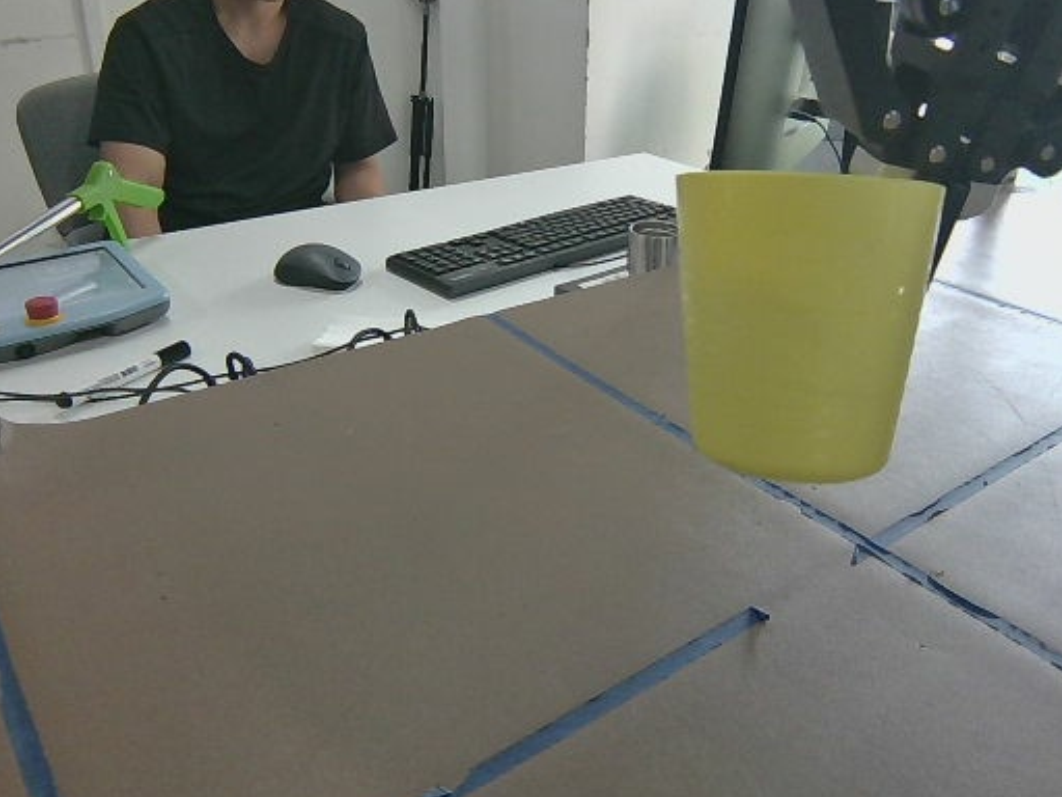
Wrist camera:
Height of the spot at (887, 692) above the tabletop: 0.0 centimeters
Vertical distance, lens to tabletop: 32.2 centimeters
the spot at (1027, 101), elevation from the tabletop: 27.4 centimeters
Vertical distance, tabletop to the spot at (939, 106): 27.2 centimeters
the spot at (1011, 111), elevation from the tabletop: 27.1 centimeters
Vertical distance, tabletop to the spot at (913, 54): 28.5 centimeters
